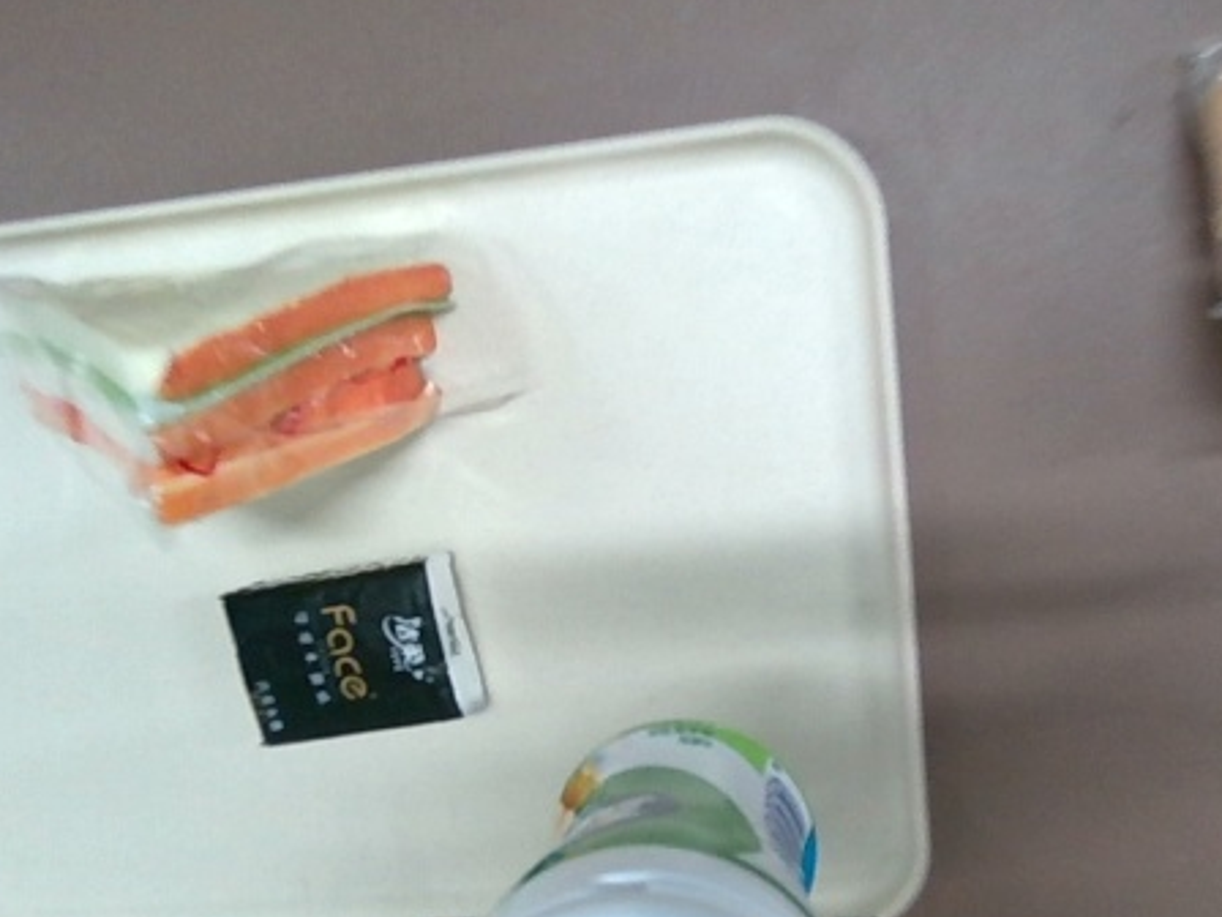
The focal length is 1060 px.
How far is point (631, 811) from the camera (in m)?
0.167
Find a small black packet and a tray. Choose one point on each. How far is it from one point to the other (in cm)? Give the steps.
Small black packet: at (364, 650), depth ≈ 33.9 cm
Tray: at (672, 528), depth ≈ 34.8 cm
Offset across the image ≈ 10.7 cm
Depth offset = 34.8 - 33.9 = 0.9 cm
Straight-line distance = sqrt(offset across the image^2 + depth offset^2) = sqrt(10.7^2 + 0.9^2) = 10.7 cm
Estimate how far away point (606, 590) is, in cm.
35.6
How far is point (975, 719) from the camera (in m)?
0.354
